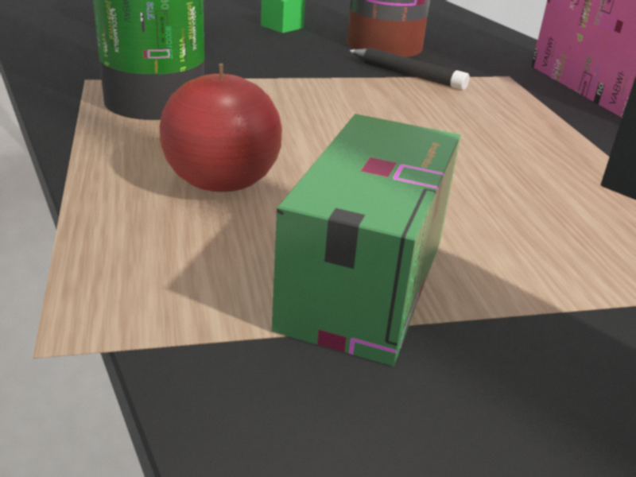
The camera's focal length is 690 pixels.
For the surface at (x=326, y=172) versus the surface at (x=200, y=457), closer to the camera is the surface at (x=200, y=457).
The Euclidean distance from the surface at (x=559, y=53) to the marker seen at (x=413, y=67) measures 15.9 centimetres.
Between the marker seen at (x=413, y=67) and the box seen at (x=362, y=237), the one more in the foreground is the box.
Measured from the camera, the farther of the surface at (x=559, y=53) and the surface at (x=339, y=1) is the surface at (x=339, y=1).
